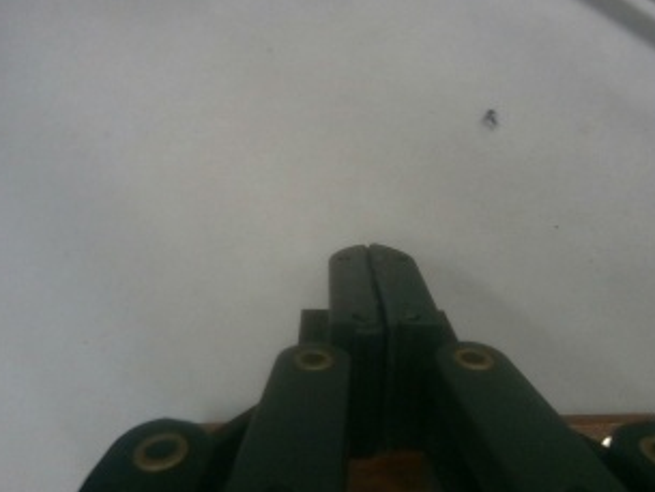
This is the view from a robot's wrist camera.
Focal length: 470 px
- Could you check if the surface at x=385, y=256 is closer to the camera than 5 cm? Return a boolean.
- False
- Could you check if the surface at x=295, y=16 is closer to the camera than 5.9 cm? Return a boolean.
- False
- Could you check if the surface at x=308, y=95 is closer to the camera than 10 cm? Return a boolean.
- False
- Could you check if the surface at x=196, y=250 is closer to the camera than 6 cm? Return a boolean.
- False
